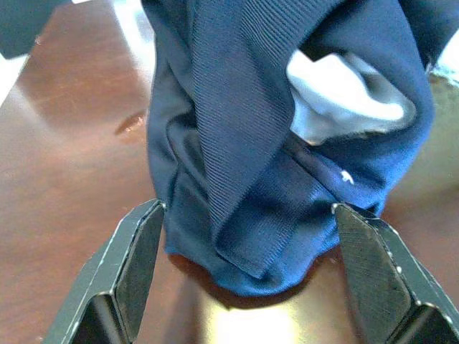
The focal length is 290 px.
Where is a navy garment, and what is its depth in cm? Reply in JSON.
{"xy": [212, 191], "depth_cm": 10.7}
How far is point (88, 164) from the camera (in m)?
0.205
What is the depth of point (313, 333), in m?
0.112
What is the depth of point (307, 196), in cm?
11.6
